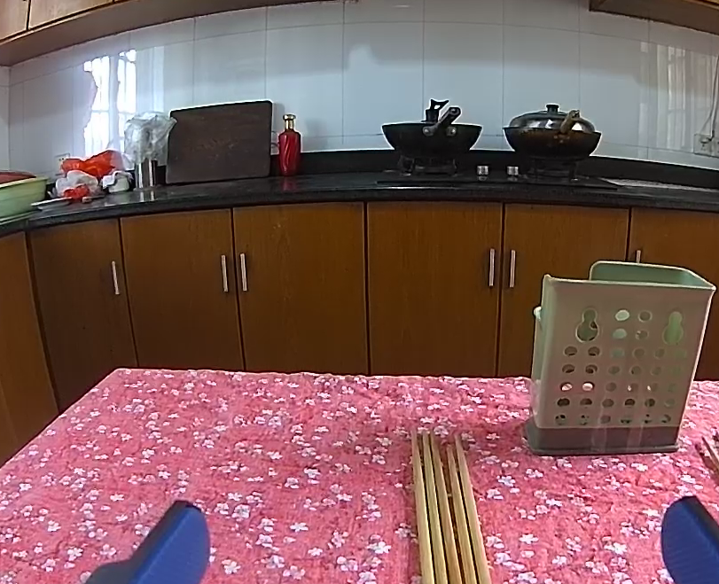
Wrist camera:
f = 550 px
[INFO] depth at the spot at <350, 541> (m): 0.32
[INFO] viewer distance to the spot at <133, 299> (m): 1.65
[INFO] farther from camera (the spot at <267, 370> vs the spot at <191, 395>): spot at <267, 370>
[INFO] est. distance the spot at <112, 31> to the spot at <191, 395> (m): 2.09
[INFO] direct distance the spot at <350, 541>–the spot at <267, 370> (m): 1.38
